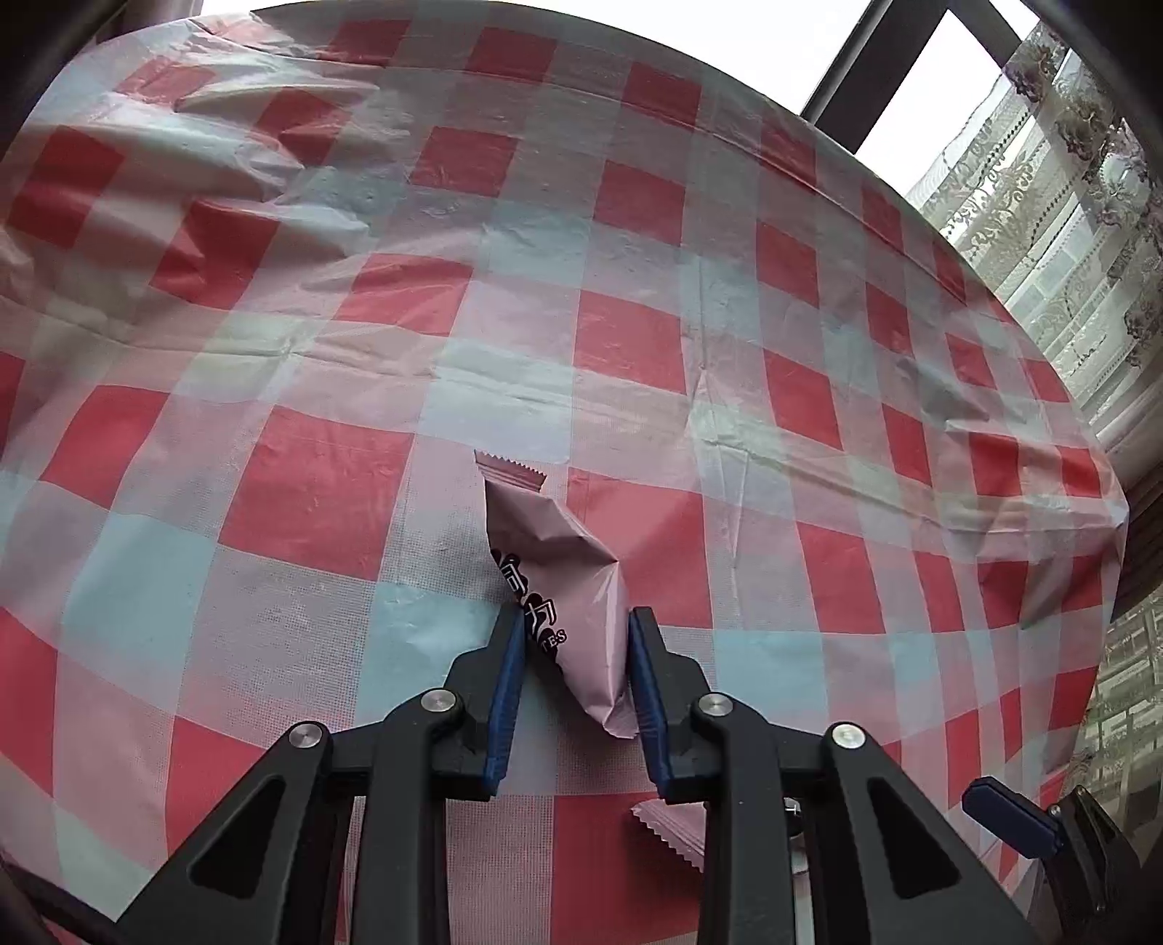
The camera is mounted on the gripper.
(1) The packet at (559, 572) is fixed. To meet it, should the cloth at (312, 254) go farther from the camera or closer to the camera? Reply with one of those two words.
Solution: Closer.
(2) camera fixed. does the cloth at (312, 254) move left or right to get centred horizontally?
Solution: Right.
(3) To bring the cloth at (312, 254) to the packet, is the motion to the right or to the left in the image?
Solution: Right.
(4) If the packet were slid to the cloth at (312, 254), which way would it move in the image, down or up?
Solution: Up.
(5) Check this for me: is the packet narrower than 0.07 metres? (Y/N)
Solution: Y.
